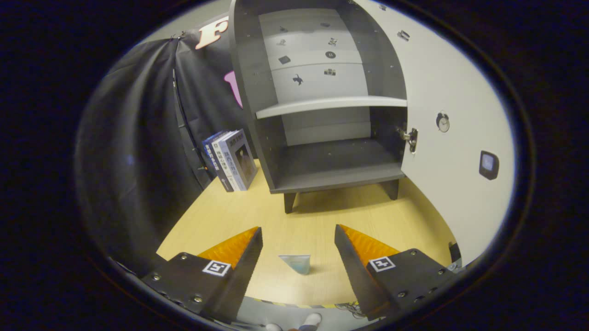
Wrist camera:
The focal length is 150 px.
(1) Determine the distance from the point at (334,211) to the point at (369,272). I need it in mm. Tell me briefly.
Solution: The real-world distance between the point at (334,211) and the point at (369,272) is approximately 361 mm.
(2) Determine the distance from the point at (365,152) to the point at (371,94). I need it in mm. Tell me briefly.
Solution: The real-world distance between the point at (365,152) and the point at (371,94) is approximately 256 mm.
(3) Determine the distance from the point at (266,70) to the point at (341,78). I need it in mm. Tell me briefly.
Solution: The real-world distance between the point at (266,70) and the point at (341,78) is approximately 267 mm.
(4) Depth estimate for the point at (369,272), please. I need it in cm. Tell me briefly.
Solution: The z-distance from the camera to the point at (369,272) is 6.2 cm.
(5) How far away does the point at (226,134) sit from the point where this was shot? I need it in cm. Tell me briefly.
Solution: From the viewpoint of this photo, the point at (226,134) is 56.0 cm away.
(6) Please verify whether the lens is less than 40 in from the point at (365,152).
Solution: Yes.
